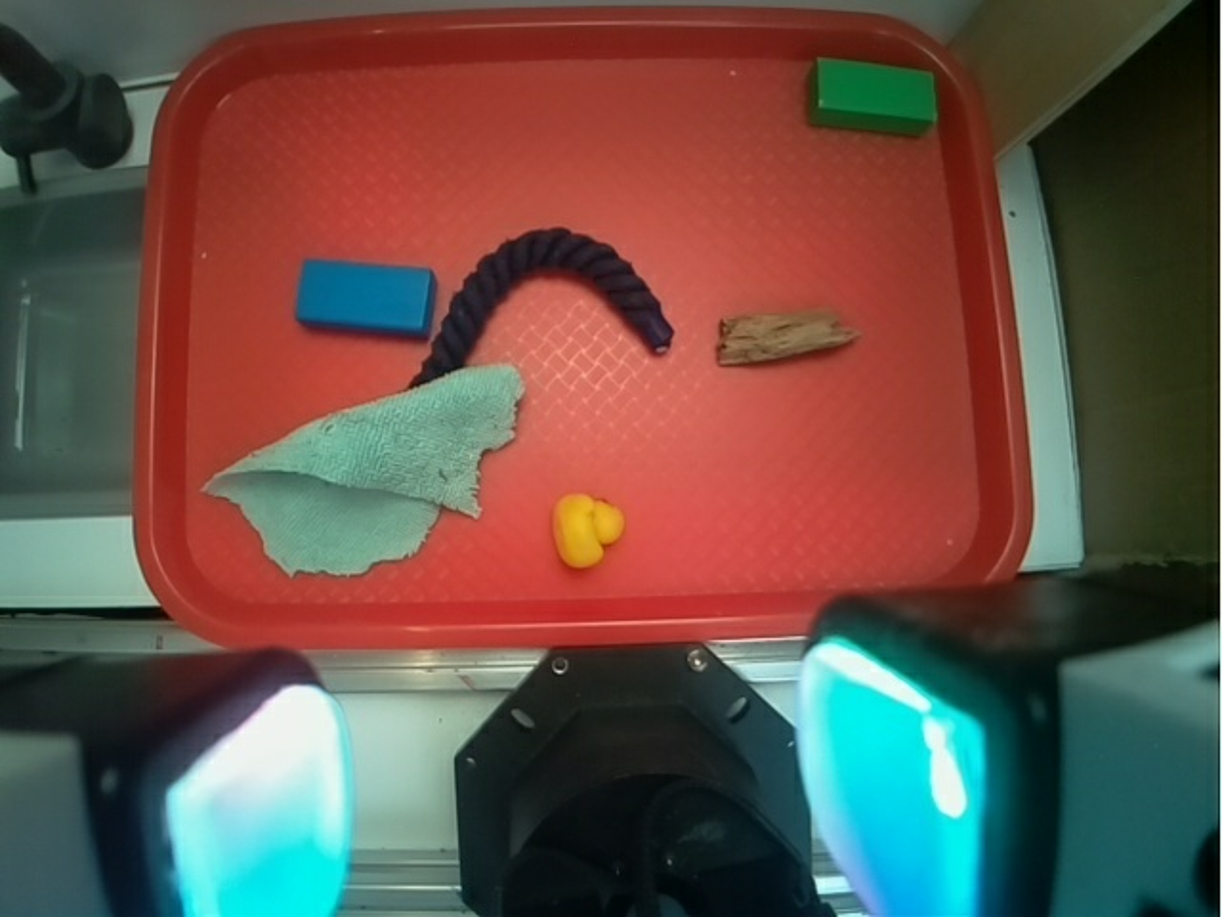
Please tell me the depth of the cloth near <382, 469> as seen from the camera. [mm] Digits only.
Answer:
292
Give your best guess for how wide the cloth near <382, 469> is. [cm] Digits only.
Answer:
7.4
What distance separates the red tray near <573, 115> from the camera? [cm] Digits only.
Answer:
31.9
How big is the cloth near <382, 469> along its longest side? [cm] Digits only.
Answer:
13.4
